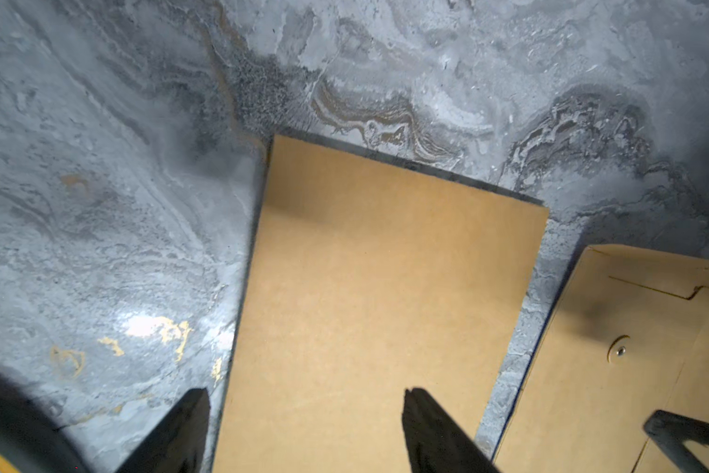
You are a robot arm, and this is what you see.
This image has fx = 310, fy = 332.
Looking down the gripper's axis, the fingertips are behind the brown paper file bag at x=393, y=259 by 8 cm.
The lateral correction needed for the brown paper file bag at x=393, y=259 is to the right.
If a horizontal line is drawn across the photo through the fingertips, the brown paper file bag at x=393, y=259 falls above it.
